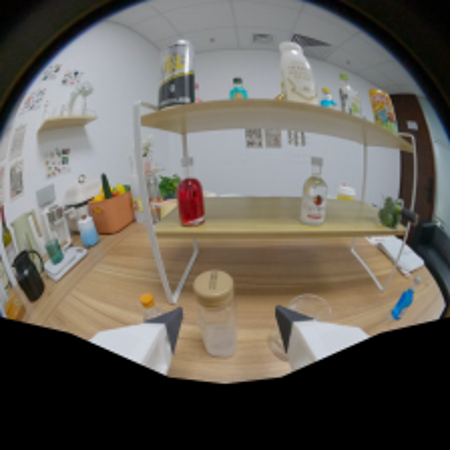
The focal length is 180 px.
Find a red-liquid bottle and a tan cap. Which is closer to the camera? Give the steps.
Red-liquid bottle: pixel (189, 191), depth: about 23.7 cm
Tan cap: pixel (213, 288), depth: about 15.7 cm
Compare the depths: 15.7 < 23.7
Closer to the camera: tan cap
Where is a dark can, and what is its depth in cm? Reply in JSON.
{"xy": [177, 87], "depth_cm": 17.1}
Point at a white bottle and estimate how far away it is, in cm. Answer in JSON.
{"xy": [298, 87], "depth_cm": 16.7}
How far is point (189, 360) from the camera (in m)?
0.199
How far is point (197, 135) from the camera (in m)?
1.836
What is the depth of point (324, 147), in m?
1.709
